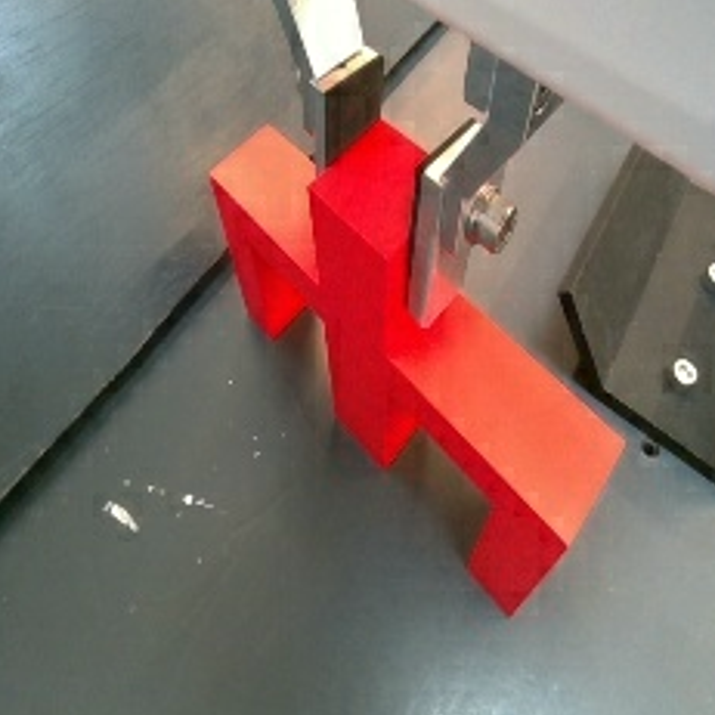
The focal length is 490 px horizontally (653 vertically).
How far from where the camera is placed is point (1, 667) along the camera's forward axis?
17.7 centimetres

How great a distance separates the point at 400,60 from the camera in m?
0.314

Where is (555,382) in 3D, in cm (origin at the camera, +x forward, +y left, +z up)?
(15.2, -6.2, -0.6)

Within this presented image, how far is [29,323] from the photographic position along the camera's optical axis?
200mm

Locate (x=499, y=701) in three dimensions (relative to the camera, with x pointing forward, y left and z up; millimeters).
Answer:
(167, -49, -89)

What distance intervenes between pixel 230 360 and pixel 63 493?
0.266 feet

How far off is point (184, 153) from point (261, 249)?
0.075m

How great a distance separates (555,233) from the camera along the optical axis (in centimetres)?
25.5

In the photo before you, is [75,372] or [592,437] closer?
[592,437]

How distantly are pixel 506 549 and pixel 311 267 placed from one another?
9.8 centimetres

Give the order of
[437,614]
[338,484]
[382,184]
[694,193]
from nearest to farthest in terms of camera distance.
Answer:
[382,184], [437,614], [338,484], [694,193]

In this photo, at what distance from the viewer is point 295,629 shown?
17.9 centimetres

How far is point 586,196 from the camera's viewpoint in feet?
0.870

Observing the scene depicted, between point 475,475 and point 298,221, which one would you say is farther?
point 298,221

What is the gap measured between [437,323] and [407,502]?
2.49 inches

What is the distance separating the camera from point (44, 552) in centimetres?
19.3

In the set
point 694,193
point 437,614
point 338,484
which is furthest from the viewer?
point 694,193

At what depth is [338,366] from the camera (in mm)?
184

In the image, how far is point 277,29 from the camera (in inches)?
10.34

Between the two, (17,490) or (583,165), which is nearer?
(17,490)

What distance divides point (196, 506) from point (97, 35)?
0.164m

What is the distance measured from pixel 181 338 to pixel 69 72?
0.327ft

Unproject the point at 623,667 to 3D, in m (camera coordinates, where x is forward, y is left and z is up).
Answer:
(0.170, -0.094, -0.082)
